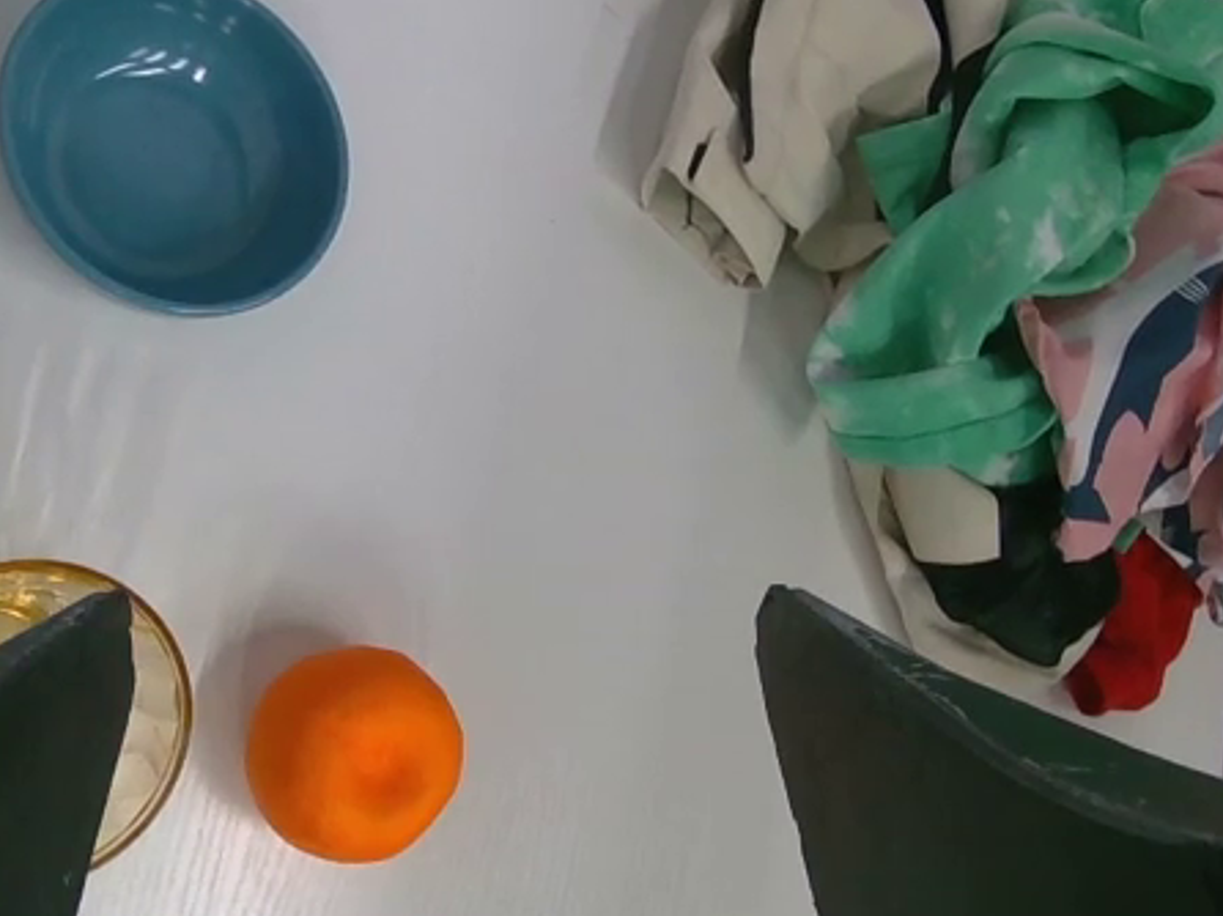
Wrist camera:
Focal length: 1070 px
**Taking min over x of the image's centre point and the orange ball, which would be picked, the centre or the object?**
the object

**If I poke the orange ball on its right side, will it slide toward the centre of the photo?**
no

